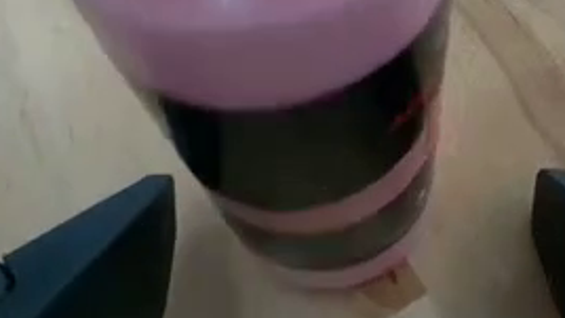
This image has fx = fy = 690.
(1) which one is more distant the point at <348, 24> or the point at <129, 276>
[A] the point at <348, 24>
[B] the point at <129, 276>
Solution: B
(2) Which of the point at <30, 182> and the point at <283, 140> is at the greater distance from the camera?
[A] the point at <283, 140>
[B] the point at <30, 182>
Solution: B
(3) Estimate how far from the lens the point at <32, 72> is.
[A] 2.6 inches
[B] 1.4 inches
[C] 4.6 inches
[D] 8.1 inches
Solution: C
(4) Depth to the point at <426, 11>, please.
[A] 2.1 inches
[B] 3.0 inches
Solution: A
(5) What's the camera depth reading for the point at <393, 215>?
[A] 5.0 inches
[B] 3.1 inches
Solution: B
